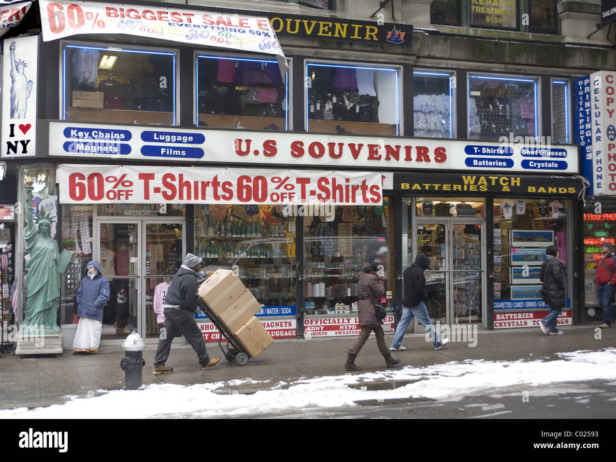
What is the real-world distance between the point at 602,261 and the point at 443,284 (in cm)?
372

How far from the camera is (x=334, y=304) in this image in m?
12.7

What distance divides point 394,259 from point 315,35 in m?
5.03

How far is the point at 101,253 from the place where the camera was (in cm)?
1142

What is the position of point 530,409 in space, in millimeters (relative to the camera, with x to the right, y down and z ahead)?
(2673, 2137, 7102)

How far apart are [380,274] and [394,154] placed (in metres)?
2.61

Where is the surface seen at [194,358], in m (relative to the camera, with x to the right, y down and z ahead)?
(-1.99, 2.25, 10.45)

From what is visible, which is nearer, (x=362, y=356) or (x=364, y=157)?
(x=362, y=356)

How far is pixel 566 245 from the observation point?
14.1 metres

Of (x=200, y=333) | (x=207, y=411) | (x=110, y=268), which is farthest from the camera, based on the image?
(x=110, y=268)

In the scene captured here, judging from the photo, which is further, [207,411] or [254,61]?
[254,61]

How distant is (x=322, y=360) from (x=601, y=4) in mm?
10825

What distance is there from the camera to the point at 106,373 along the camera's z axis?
9.16m

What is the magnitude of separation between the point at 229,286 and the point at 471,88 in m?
7.79

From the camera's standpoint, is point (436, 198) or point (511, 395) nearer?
point (511, 395)

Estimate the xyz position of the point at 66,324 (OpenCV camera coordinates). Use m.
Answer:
(-4.53, 1.75, 11.12)

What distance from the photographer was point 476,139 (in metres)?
13.3

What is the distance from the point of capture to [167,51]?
38.9 feet

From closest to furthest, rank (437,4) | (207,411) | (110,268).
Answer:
(207,411), (110,268), (437,4)

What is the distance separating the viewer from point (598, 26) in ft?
46.2

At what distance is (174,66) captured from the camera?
1195 cm

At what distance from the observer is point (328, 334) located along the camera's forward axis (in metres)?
12.5

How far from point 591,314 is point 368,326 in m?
7.52
